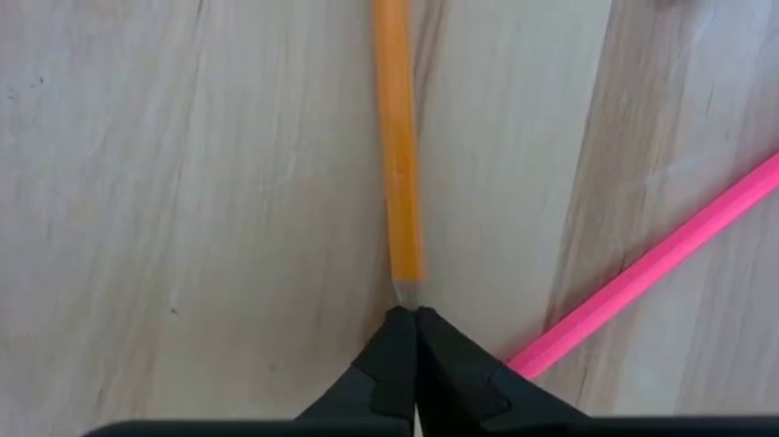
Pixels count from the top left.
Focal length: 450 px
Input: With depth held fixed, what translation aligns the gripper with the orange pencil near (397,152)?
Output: 0.5cm left, 4.4cm up
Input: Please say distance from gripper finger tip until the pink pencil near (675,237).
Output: around 6.5cm
